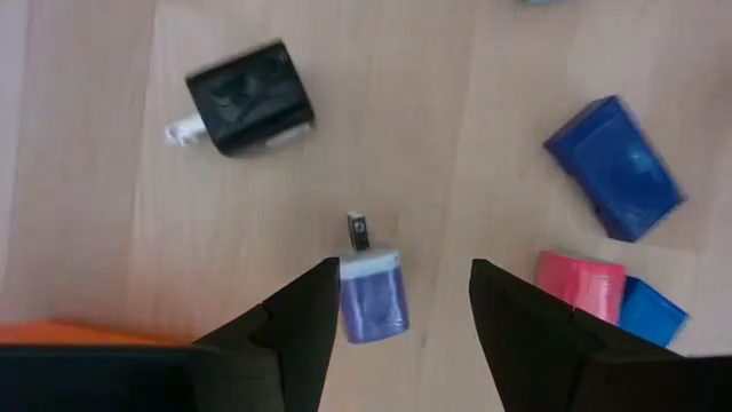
In the direction the gripper is pointing, would moving 5.7 in leave the fingertips short of the navy block located at column 619, row 166? Answer: no
The clip located at column 359, row 232 is the target. Which way does the navy block located at column 619, row 166 have to move in the image to reach it, right or left? Answer: left
in this photo, which way does the clip located at column 359, row 232 have to slide to end up at the pink block located at column 578, row 290: right or left? Answer: right
In the camera image, is the pink block located at column 578, row 290 up or down from the navy block located at column 619, row 166? Answer: down
